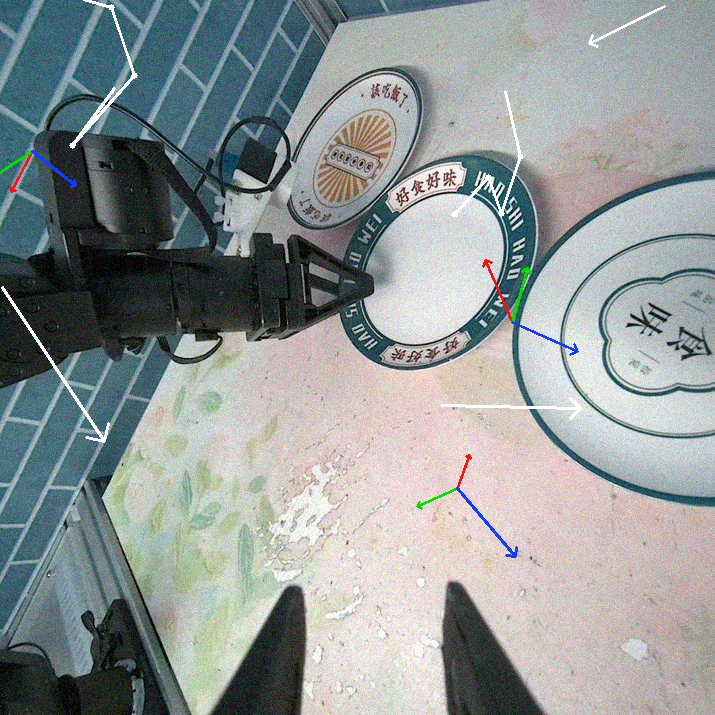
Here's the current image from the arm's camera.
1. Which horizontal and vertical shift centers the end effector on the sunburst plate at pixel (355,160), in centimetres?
1.0 to the left, 8.2 up
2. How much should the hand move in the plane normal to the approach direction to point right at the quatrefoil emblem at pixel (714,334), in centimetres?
20.1 to the right, 0.2 up
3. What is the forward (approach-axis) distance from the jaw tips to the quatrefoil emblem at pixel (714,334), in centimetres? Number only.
15.4
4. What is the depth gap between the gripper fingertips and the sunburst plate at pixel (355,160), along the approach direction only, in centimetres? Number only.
42.6
